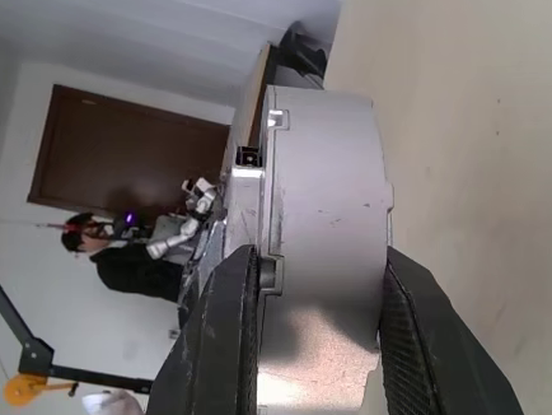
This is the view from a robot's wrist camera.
### What is the distance between the camera and the spot at pixel [341, 405]?
about 10.3 centimeters

### Find the depth of the spot at pixel [288, 344].
about 9.9 centimeters

### Is the spot at pixel [262, 287] nearer the camera than the spot at pixel [207, 411], or is it the reverse?
the spot at pixel [207, 411]

### Please tell me the depth of the spot at pixel [290, 232] as seen from the camera.
about 9.3 centimeters

### Figure out whether the spot at pixel [365, 253] or the spot at pixel [220, 337] is nearer the camera.
the spot at pixel [220, 337]

### Please compute the straight-line distance between the spot at pixel [207, 411] and the spot at pixel [365, 253].
about 4.2 centimeters

